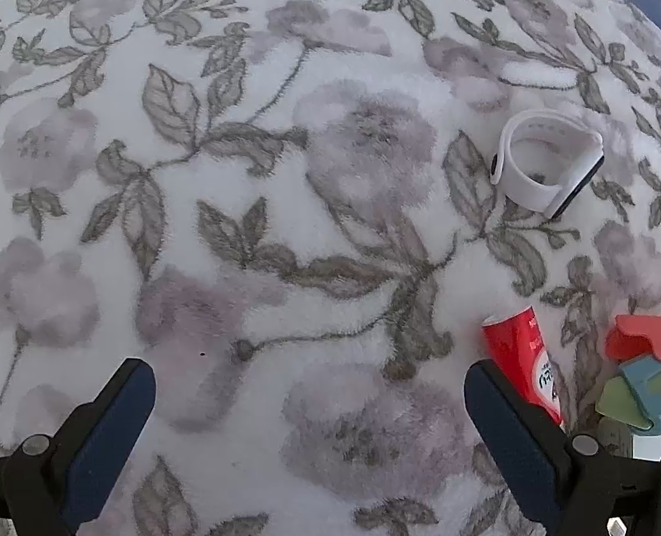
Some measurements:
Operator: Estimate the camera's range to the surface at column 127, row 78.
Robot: 16.8 cm.
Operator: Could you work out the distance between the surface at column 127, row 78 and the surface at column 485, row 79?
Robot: 18.9 cm.
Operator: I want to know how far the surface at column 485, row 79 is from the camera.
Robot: 17.7 cm.
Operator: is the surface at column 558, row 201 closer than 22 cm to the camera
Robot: Yes.
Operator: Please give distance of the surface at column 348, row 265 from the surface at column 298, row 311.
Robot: 2.6 cm.
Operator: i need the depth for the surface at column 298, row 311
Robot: 14.9 cm.
